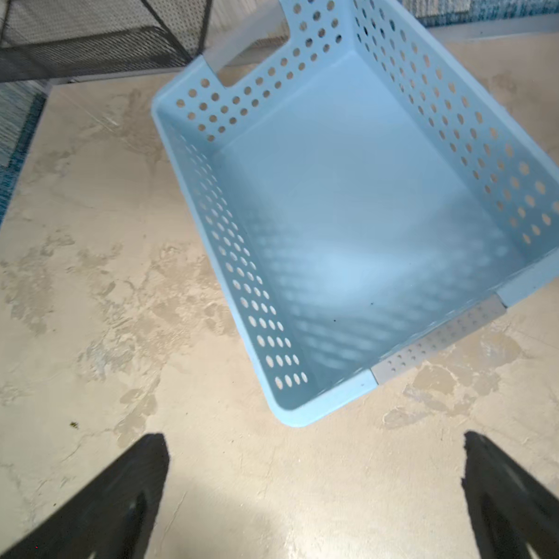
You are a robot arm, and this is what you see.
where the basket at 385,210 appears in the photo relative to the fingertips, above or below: above
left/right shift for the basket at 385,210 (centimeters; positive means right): +6.5
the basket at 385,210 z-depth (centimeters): 29.4
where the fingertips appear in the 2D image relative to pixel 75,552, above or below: above
